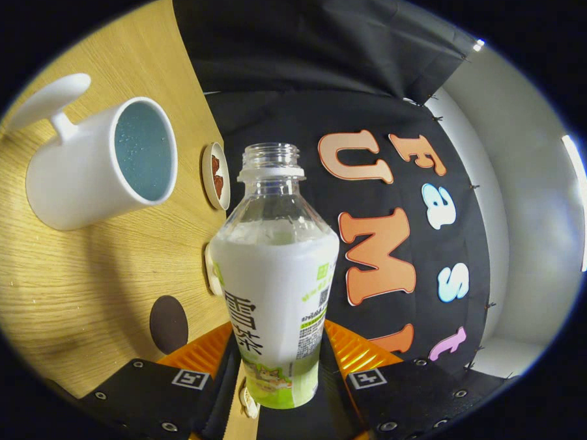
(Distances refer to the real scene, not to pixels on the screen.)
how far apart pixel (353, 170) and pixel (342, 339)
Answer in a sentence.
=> The distance of pixel (353, 170) from pixel (342, 339) is about 82.3 cm.
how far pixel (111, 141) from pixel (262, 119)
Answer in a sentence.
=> The real-world distance between pixel (111, 141) and pixel (262, 119) is approximately 98.1 cm.
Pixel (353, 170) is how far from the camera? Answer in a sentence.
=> In camera coordinates, pixel (353, 170) has a depth of 83.4 cm.
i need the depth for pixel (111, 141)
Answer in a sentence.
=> Looking through the camera, pixel (111, 141) is about 4.5 cm away.
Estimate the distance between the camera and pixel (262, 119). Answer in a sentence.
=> From the look of it, pixel (262, 119) is 88.2 cm from the camera.
